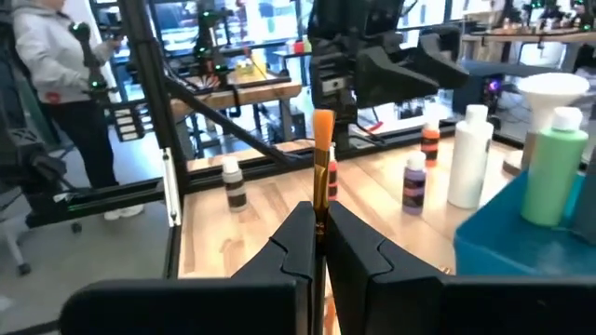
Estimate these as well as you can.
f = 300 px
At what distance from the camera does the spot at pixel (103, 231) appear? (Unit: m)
1.961
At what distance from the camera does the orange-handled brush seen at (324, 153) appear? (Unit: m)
0.095
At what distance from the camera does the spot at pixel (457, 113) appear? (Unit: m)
3.487
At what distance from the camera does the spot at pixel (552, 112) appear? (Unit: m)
0.510
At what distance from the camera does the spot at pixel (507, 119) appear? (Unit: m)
3.197
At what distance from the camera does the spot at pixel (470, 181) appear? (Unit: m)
0.468
